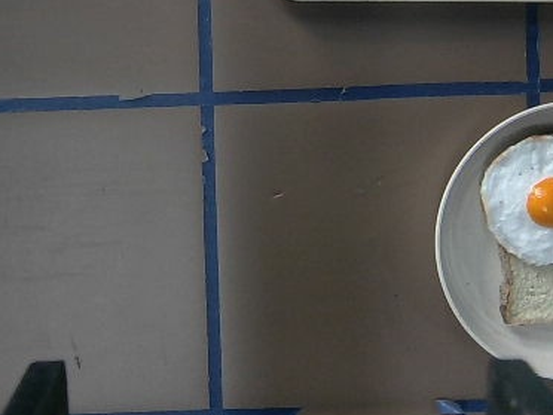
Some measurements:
In the pointing direction, the distance still to close between the jaws and the fried egg is 31.7 centimeters.
The arm's lateral step to align the jaws with the fried egg is 21.5 centimeters right.
